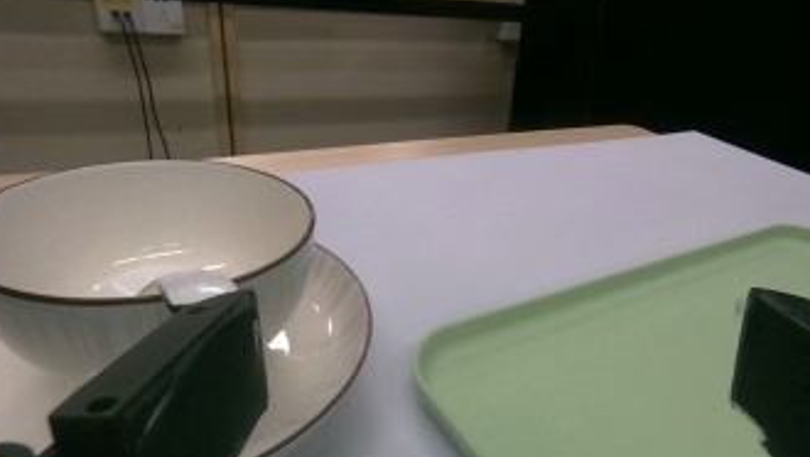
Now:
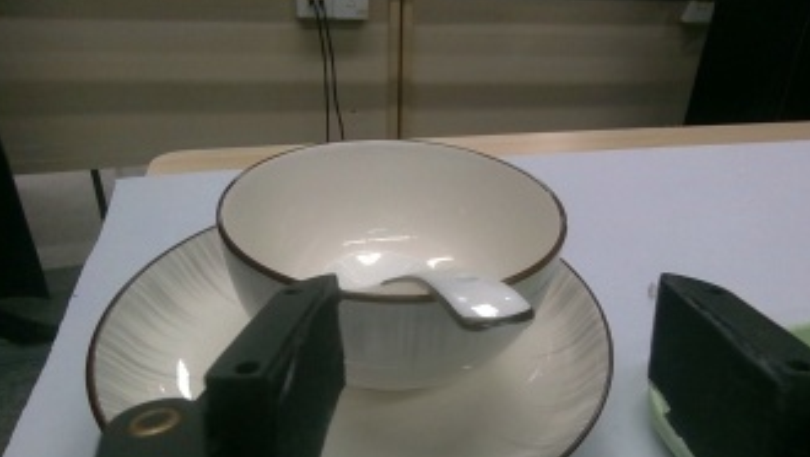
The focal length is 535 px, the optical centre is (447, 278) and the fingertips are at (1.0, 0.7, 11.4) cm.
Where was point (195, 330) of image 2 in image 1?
out of view
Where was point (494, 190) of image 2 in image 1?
[261, 199]
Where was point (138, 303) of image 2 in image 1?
out of view
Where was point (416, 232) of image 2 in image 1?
[191, 245]
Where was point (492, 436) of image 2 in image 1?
[268, 419]
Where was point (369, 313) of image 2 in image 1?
[111, 316]
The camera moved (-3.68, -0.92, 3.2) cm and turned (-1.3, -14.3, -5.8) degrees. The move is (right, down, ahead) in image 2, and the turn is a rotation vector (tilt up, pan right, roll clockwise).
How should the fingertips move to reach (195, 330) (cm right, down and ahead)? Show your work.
Match in image 1: out of view, so can't triangulate
Estimated depth ≈ 20.8 cm
Right of the camera = (x − centre x) × depth / focal length = (195 − 447) × 20.8 / 535 = -9.8 cm
Down from the camera = (y − centre y) × depth / focal length = (330 − 278) × 20.8 / 535 = 2.0 cm
Offset = (right, down, depth) − fingertips = (-9.8, 2.0, 20.8) − (1.0, 0.7, 11.4) = (-10.8, 1.3, 9.4) cm
Between the fingers? no
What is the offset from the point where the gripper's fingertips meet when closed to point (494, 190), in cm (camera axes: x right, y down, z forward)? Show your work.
Match in image 1: (261, 199)
Lens distortion: small
Corrected for the turn = (261, 199) rotated by (1.3, 14.3, 5.8) degrees = (410, 180)
Disparity in x = 410 − 494 = -84 px
Pixels from centre = 410 − 447 = -37 px
Depth = (focal length × move right − pixels from centre × move ahead) / disparity = (535 × (-3.68) − (-37) × 3.2) / (-84) = (-1968.8 − (-118.4)) / (-84) = -1850.4 / (-84) = 22.0 cm
Right of the camera = (x − centre x) × depth / focal length = (494 − 447) × 22.0 / 535 = 1.9 cm
Down from the camera = (y − centre y) × depth / focal length = (190 − 278) × 22.0 / 535 = -3.6 cm
Offset = (right, down, depth) − fingertips = (1.9, -3.6, 22.0) − (1.0, 0.7, 11.4) = (0.9, -4.3, 10.6) cm
Between the fingers? no
